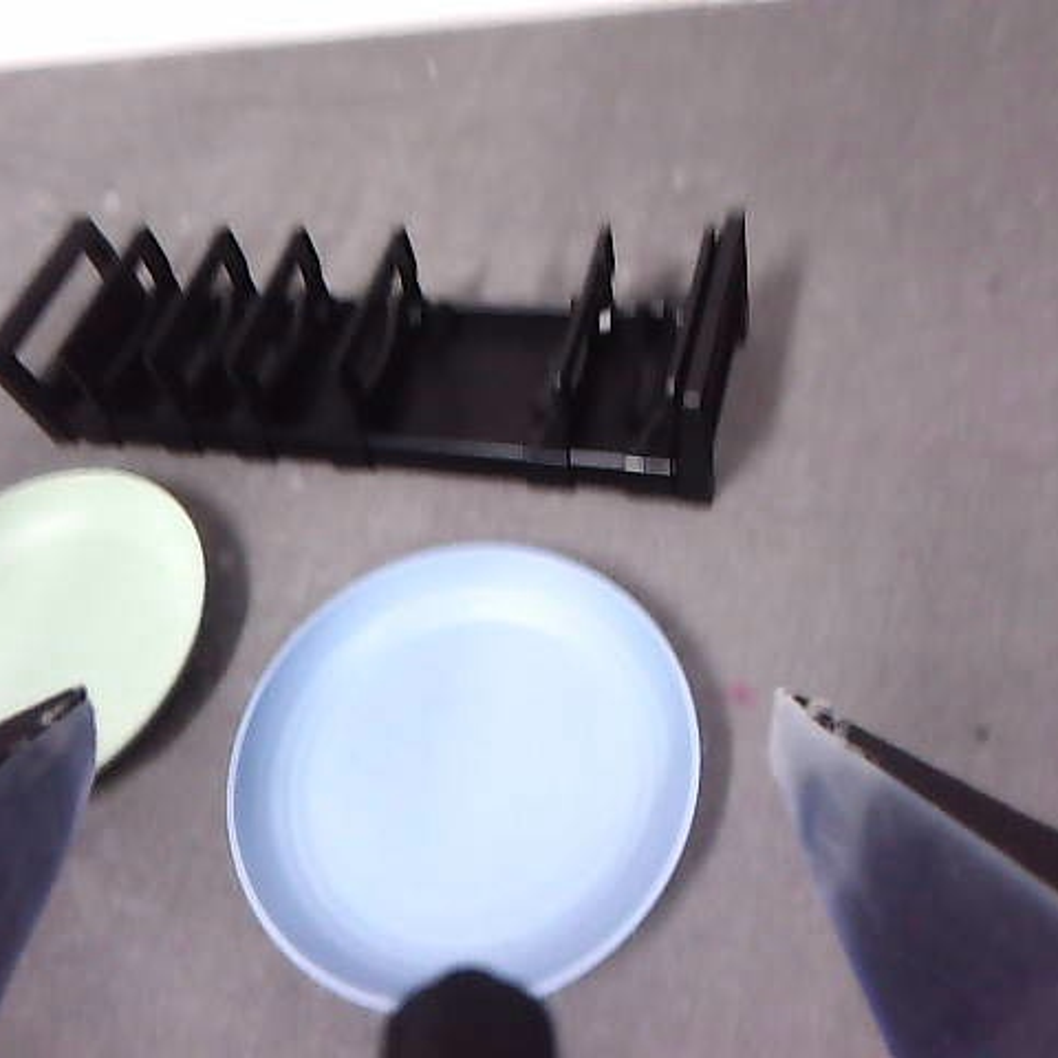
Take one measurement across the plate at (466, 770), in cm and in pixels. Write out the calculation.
Actual span ≈ 19.7 cm
Edge pixels: (230, 796), (697, 751)
Span in the image = √((697 - 230)² + (796 - 751)²) = 469 px
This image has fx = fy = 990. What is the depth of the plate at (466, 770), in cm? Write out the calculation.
Depth = focal length × actual span / span in the image = 990 × 19.7 / 469 = 41.6 cm
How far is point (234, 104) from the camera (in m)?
0.78
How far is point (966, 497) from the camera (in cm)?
44.1
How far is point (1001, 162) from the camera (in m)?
0.54
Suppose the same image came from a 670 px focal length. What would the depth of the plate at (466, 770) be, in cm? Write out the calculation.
Depth = focal length × actual span / span in the image = 670 × 19.7 / 469 = 28.1 cm
